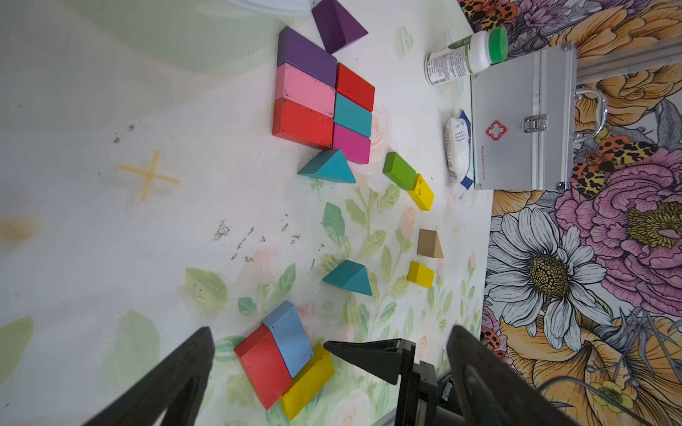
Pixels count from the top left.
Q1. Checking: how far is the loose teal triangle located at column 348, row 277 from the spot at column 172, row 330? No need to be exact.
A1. 16 centimetres

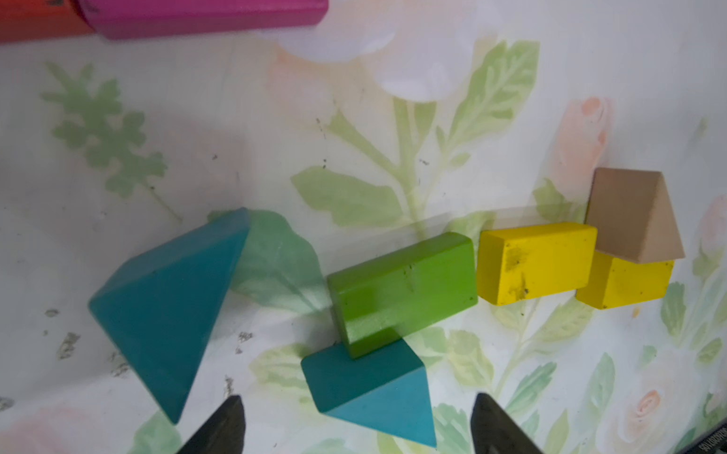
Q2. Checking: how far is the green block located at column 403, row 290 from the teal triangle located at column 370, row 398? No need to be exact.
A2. 4 centimetres

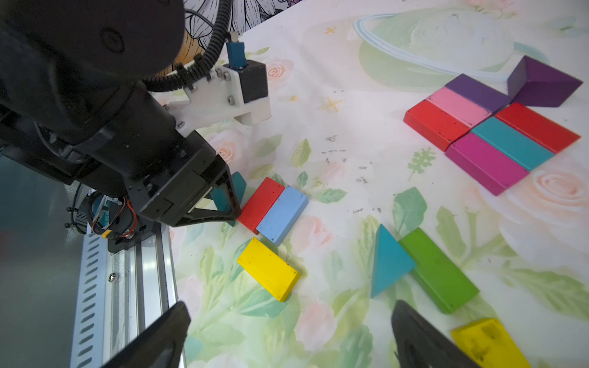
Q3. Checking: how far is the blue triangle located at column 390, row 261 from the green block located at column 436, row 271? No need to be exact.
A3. 4 centimetres

